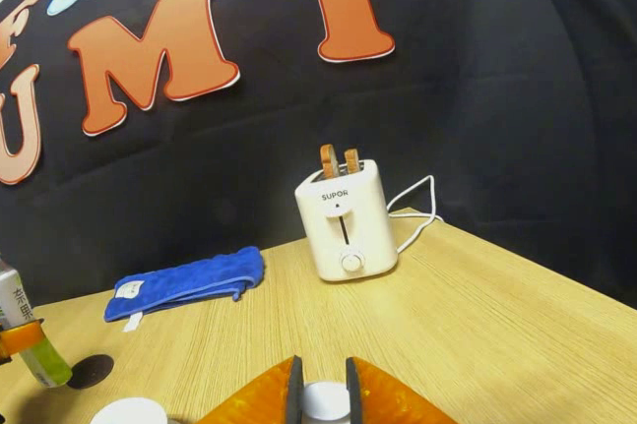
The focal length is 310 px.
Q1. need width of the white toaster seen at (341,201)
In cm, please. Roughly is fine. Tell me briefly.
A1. 12 centimeters or so.

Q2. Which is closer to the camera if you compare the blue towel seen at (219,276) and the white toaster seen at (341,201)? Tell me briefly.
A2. Going with the white toaster.

